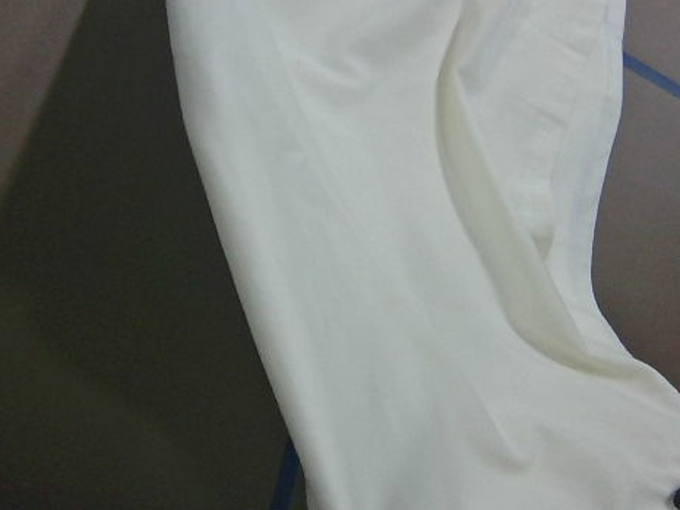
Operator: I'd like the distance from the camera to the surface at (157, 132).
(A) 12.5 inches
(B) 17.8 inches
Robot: A
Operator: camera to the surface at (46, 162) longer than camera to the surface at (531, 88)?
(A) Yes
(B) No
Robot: B
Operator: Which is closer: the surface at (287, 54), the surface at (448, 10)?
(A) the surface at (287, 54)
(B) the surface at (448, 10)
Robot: A
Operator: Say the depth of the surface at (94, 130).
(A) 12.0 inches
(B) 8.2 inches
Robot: A
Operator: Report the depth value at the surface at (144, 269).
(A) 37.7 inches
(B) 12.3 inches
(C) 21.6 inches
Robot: B
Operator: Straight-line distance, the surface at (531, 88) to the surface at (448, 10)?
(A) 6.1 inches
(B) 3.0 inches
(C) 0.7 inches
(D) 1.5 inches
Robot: B
